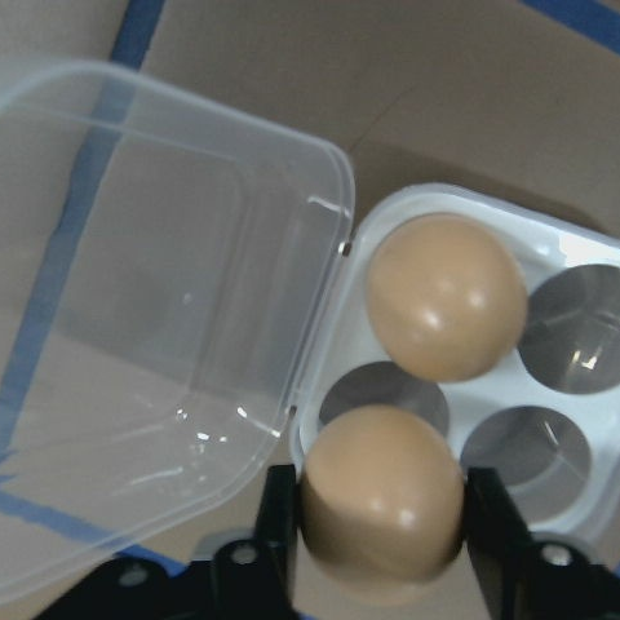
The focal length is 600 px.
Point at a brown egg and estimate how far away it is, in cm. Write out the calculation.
Position in the image: (380, 506)
Edges: (381, 406), (381, 588)
Size in pixels = 588 − 406 = 182 px
Physical size ≈ 4.3 cm
Distance from the camera = focal length × physical size / size in pixels = 600 × 4.3 / 182 = 14.2 cm
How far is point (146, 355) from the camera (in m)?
0.210
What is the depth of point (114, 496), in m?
0.224
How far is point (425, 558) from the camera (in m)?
0.133
